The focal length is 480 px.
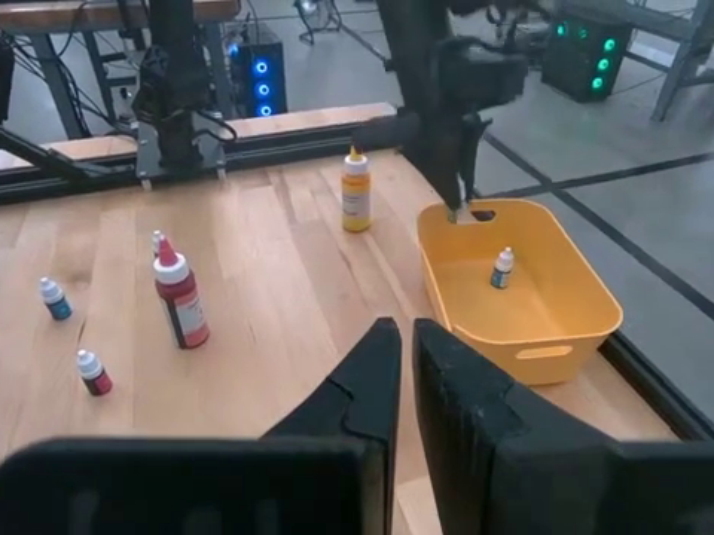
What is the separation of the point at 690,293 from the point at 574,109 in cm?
188.8

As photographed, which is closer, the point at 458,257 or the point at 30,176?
the point at 458,257

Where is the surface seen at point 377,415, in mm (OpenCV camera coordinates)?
(3, 20, 65)

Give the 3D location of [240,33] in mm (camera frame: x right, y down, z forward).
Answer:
(-669, -1344, 2760)

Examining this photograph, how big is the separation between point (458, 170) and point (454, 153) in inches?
0.79

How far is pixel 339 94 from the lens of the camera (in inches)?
135.38

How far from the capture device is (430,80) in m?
0.417

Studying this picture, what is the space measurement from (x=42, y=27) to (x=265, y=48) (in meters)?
1.317

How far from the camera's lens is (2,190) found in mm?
664

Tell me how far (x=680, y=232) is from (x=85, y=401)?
2332 mm

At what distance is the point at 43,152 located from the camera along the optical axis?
25.72 inches

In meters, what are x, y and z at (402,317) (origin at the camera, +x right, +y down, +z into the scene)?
(0.047, 0.052, 0.508)

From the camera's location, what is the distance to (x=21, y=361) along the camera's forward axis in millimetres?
455

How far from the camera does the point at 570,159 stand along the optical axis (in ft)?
8.635

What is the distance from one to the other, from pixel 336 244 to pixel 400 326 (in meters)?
0.158

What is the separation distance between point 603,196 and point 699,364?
105.5cm

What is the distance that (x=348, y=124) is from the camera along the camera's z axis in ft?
2.781

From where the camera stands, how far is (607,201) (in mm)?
2281

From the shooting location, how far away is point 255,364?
0.456 m

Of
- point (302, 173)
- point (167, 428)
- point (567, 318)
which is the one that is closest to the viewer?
point (167, 428)

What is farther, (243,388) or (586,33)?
(586,33)

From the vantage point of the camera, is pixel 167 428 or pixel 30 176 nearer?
pixel 167 428

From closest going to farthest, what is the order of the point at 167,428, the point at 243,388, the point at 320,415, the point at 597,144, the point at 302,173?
the point at 320,415
the point at 167,428
the point at 243,388
the point at 302,173
the point at 597,144
